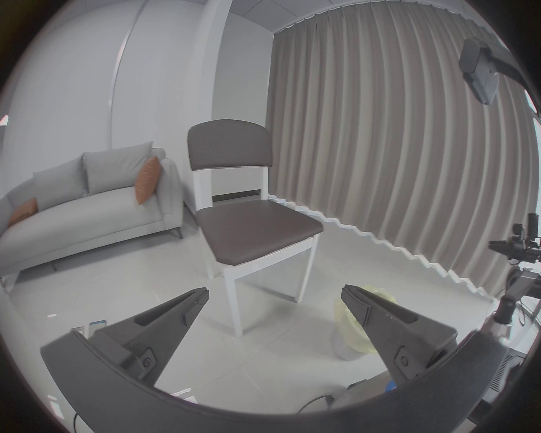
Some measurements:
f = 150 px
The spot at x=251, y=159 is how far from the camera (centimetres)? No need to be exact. 62 centimeters
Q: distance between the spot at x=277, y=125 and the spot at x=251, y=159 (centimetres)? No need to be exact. 177 centimeters
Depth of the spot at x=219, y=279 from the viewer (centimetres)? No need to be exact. 78 centimeters
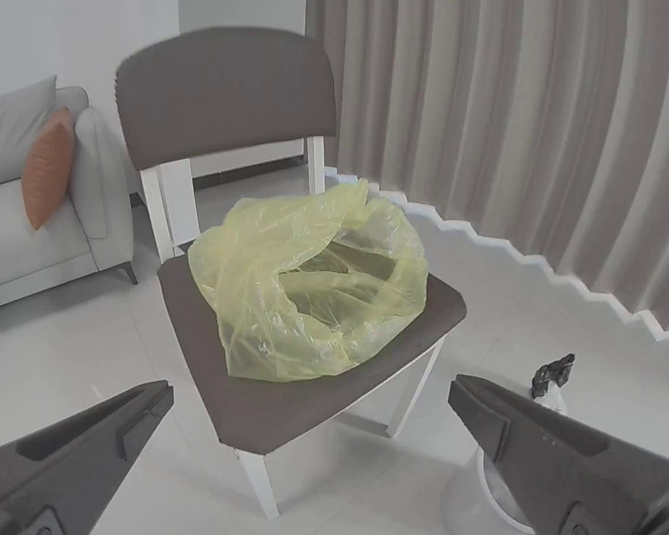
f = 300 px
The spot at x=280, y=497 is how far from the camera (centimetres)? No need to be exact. 57 centimeters
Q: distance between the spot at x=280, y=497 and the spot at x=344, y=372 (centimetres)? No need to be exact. 46 centimeters
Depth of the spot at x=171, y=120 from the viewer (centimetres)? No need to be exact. 41 centimeters
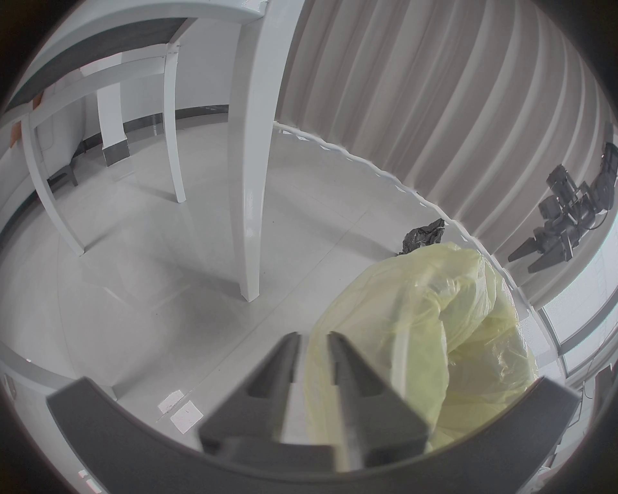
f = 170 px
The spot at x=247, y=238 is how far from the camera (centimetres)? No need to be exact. 17 centimeters
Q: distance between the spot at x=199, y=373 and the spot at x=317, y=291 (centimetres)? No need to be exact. 27 centimeters
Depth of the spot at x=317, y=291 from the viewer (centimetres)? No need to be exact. 35 centimeters
